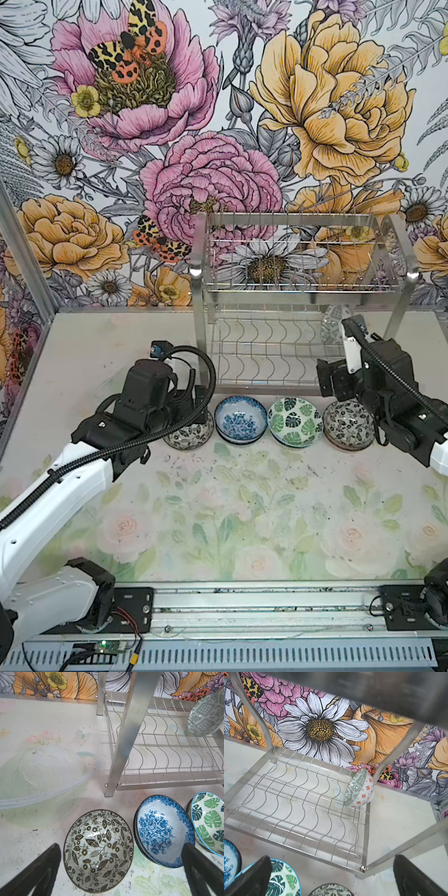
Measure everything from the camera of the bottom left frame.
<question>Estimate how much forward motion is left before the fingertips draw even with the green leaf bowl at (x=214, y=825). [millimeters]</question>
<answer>159</answer>
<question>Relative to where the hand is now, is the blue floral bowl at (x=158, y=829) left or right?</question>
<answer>right</answer>
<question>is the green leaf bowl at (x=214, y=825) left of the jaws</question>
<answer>nope</answer>
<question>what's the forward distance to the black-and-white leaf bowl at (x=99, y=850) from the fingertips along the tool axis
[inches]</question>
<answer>4.2</answer>
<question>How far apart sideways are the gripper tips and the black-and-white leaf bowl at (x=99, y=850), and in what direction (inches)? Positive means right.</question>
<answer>-1.8</answer>
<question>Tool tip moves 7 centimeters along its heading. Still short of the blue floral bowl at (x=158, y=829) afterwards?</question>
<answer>yep</answer>
